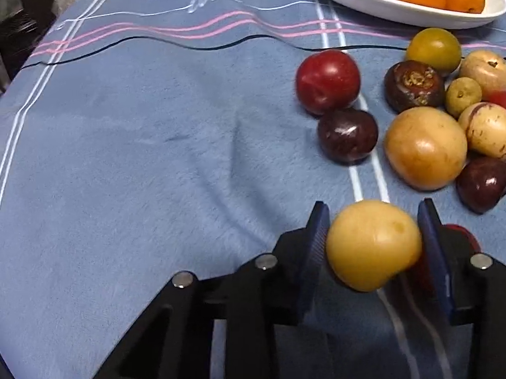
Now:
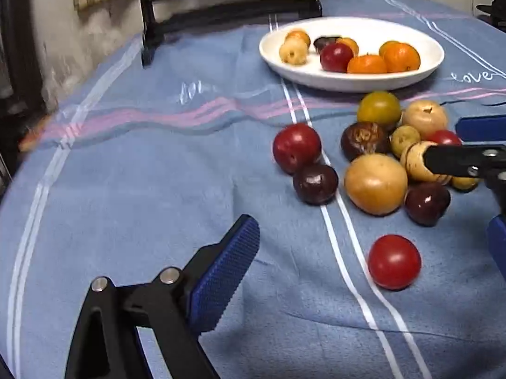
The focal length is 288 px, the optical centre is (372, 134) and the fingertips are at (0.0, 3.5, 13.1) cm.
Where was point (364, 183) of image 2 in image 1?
[415, 146]
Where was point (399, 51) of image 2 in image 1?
out of view
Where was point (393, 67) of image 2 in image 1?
[453, 4]
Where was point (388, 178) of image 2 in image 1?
[447, 145]
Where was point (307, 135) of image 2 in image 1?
[344, 69]
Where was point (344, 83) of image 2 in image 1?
[394, 10]
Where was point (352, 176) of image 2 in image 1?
[400, 134]
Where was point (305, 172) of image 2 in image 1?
[336, 118]
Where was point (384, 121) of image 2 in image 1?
[440, 67]
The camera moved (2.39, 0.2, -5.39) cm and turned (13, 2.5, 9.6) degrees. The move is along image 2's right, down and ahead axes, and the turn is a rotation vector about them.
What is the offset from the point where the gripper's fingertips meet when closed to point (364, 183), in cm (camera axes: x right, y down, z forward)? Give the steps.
Match in image 1: (415, 146)
Lens distortion: small
With the camera's turn undone = (415, 146) rotated by (-13, -2.5, -9.6) degrees = (410, 206)
Parallax in x = 410 - 364 = 46 px
Pixels from centre = 410 - 372 = 38 px
Depth = (focal length * move right - pixels from centre * move ahead) / parallax = (288 * 2.39 - 38 * (-5.39)) / 46 = (688.32 - (-204.82)) / 46 = 893.14 / 46 = 19.4 cm
Right of the camera = (x - centre x) * depth / focal length = (364 - 372) * 19.4 / 288 = -0.5 cm
Down from the camera = (y - centre y) * depth / focal length = (183 - 134) * 19.4 / 288 = 3.3 cm
From the fingertips = (right, down, depth) - fingertips = (-0.5, 3.3, 19.4) - (0.0, 3.5, 13.1) = (-0.5, -0.2, 6.3) cm
Between the fingers? no
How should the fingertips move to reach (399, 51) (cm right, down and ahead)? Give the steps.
Match in image 1: out of view, so can't triangulate
Depth by eye: about 32.6 cm
Right of the camera: about 3.2 cm
Down from the camera: about -9.8 cm
From the fingertips = (right, down, depth) - fingertips = (3.2, -9.8, 32.6) - (0.0, 3.5, 13.1) = (3.2, -13.3, 19.5) cm
Between the fingers? no
